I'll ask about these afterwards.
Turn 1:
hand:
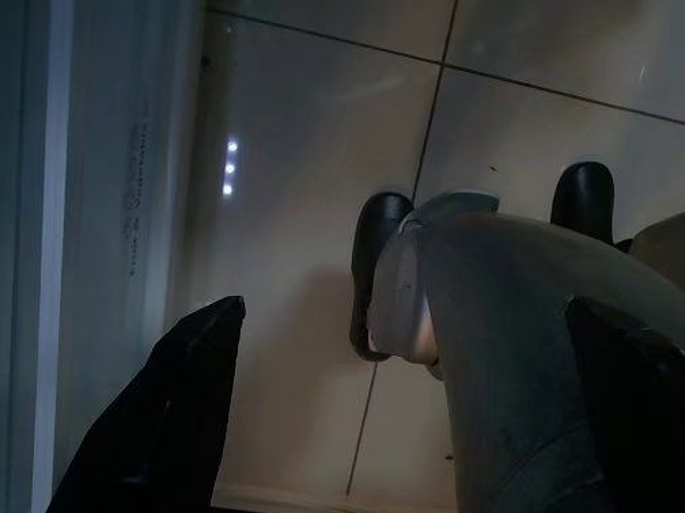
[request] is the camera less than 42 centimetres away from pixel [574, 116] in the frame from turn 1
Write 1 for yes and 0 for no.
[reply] 0
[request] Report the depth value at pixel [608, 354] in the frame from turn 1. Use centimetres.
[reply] 9.2 centimetres
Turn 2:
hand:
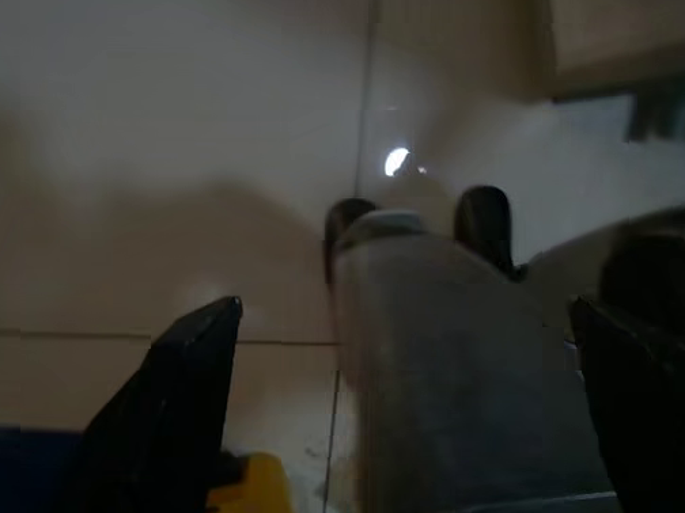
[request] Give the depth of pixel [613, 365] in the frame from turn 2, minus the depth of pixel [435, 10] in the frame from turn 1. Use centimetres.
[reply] -47.4 centimetres
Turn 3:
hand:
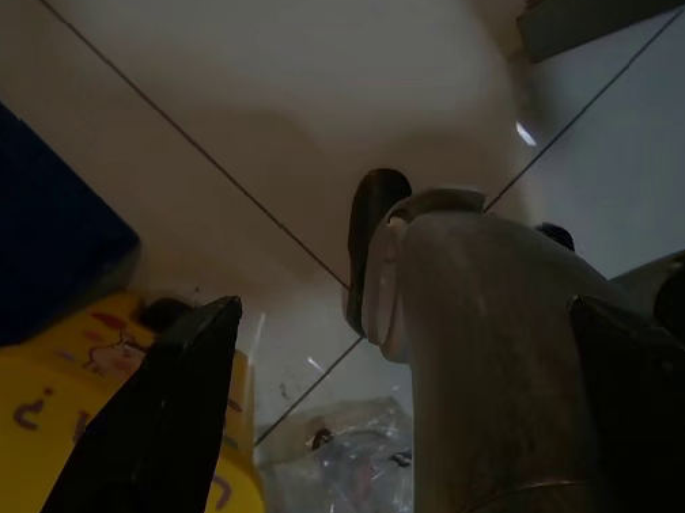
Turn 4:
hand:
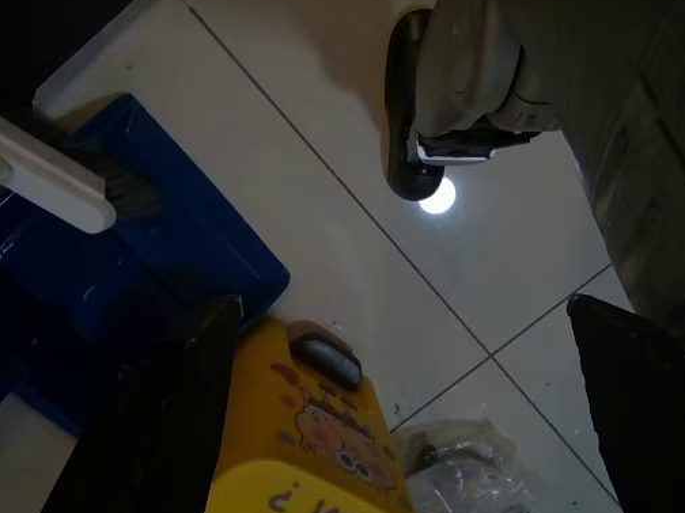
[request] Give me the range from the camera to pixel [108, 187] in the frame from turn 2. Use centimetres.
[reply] 62.1 centimetres
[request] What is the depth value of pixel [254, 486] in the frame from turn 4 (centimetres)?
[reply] 43.9 centimetres
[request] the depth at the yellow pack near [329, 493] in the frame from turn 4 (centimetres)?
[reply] 45.6 centimetres
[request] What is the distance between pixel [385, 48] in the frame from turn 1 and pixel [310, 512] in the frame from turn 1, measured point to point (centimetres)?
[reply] 54.0 centimetres
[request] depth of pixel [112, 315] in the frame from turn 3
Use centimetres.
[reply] 54.4 centimetres
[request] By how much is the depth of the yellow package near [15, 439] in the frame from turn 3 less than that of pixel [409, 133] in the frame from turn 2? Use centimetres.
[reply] 26.7 centimetres
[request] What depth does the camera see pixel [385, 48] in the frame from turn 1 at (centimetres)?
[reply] 57.4 centimetres
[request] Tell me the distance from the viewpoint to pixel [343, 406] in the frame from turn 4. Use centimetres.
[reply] 58.3 centimetres
